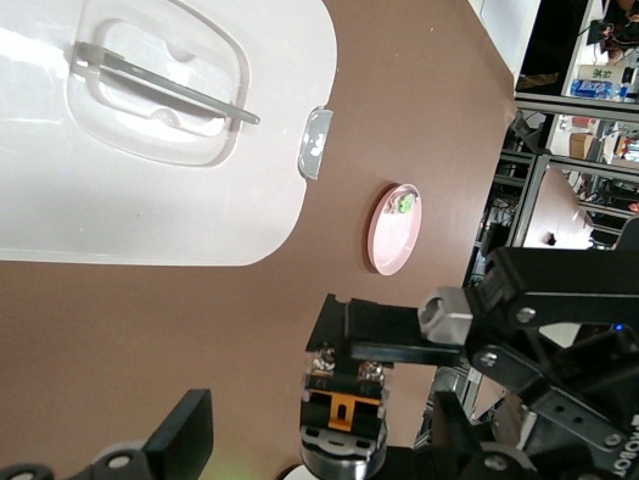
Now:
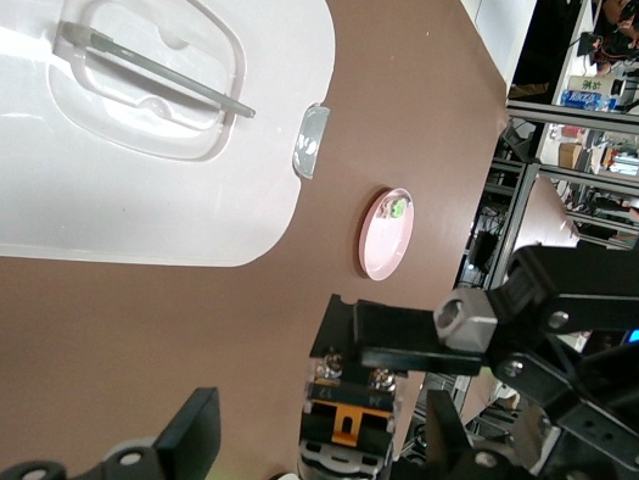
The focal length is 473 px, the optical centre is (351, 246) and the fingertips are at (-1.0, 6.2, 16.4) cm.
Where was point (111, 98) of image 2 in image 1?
[124, 110]
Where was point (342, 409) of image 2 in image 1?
[336, 398]
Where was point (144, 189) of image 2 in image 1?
[156, 195]
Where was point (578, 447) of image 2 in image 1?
[553, 430]
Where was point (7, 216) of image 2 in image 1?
[30, 224]
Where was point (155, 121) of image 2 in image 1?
[165, 130]
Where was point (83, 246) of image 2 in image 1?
[100, 250]
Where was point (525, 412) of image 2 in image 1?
[507, 399]
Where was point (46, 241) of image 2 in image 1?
[66, 247]
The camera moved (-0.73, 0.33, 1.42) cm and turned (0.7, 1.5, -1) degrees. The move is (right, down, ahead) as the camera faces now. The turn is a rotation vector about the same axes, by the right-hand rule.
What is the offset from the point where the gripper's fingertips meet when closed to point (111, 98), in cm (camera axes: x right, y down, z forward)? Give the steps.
Same point in image 1: (124, 110)
Lens distortion: small, but the parallax is too slight for a reliable depth
Estimated depth ≈ 25.8 cm
Right of the camera ≈ -13.2 cm
Down from the camera ≈ -8.2 cm
From the fingertips = (right, down, depth) - fingertips = (-13.2, -8.2, 25.8) - (-1.0, 6.2, 16.4) = (-12.2, -14.4, 9.4) cm
Between the fingers? no
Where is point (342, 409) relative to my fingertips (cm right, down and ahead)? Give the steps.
Same point in image 1: (336, 398)
Lens distortion: small
With the camera's turn undone = (336, 398) rotated by (-0.7, -1.5, 1) degrees = (321, 404)
Shift in x = 321 - 342 = -21 px
Pixels from centre = 321 - 351 = -30 px
Depth = (focal length × move right - pixels from centre × move ahead) / shift = (473 × (-0.73) - (-30) × 1.42) / (-21) = (-345.29 - (-42.6)) / (-21) = -302.69 / (-21) = 14.4 cm
Right of the camera = (x - centre x) × depth / focal length = (342 - 351) × 14.4 / 473 = -0.3 cm
Down from the camera = (y - centre y) × depth / focal length = (409 - 246) × 14.4 / 473 = 5.0 cm
From the fingertips = (right, down, depth) - fingertips = (-0.3, 5.0, 14.4) - (-1.0, 6.2, 16.4) = (0.7, -1.2, -2.0) cm
Between the fingers? maybe
